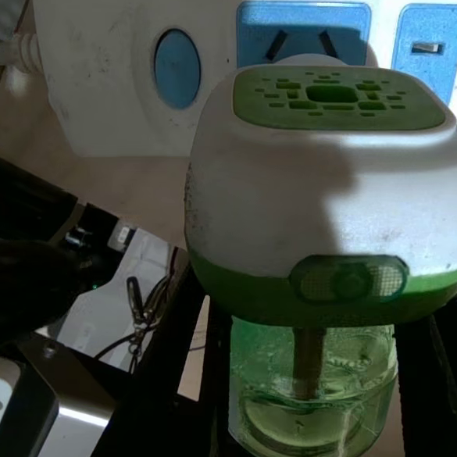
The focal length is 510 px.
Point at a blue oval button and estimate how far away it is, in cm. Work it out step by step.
Position in the image: (175, 61)
Opposite edges: (177, 30), (177, 108)
Span in the image = 108 - 30 = 78 px
True span ≈ 2.4 cm
Depth = focal length · true span / span in the image = 510 · 2.4 / 78 = 15.7 cm
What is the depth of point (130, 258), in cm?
81.0
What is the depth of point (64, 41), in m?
0.16
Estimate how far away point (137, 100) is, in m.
0.17
